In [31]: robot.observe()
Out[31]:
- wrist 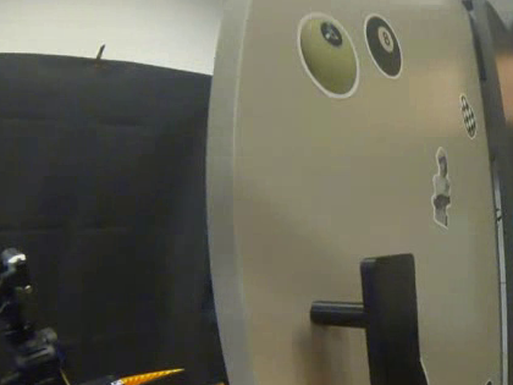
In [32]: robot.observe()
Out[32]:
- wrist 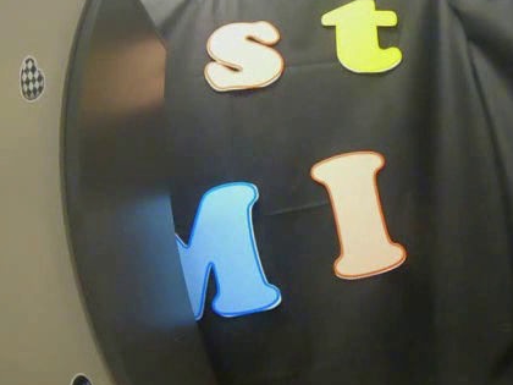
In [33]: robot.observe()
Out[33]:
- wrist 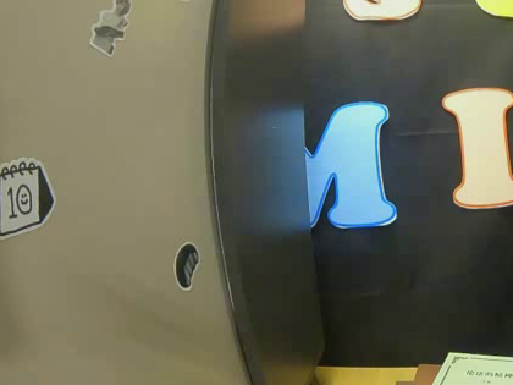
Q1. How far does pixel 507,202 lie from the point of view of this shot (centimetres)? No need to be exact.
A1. 68

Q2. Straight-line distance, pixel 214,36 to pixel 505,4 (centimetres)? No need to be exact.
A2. 75

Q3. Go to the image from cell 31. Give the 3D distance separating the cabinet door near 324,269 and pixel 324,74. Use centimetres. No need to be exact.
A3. 10

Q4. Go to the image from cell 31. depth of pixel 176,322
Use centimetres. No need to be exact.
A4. 114

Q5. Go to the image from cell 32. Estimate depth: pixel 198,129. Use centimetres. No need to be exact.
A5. 89

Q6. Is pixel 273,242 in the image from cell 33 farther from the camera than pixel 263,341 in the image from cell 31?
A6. Yes

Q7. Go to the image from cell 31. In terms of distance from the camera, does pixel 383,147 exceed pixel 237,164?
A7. Yes

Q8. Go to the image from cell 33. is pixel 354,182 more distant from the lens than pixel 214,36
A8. Yes

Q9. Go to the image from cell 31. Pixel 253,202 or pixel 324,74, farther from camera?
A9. pixel 324,74

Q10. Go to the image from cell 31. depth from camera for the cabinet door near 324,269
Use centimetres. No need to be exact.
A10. 14

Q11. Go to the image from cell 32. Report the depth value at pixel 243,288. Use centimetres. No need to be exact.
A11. 80

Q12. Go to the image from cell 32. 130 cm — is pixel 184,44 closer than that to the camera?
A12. Yes

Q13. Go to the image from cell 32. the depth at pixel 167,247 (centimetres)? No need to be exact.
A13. 61

